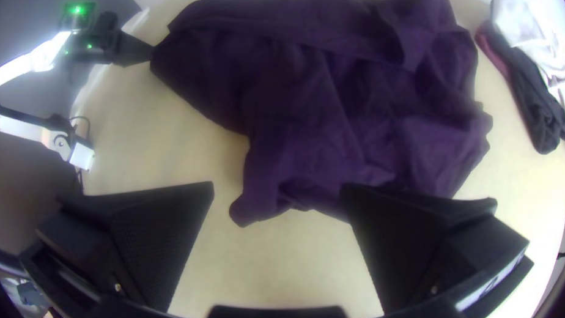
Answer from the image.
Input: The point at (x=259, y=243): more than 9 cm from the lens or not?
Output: Yes.
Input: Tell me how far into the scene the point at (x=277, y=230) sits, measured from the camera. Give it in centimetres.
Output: 20.0 cm.
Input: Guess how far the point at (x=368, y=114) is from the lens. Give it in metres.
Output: 0.168 m.
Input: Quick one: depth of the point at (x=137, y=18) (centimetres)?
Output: 61.9 cm.
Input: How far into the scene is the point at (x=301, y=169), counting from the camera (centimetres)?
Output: 17.1 cm.
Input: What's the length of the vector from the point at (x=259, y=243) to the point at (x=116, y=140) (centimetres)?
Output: 36.3 cm.
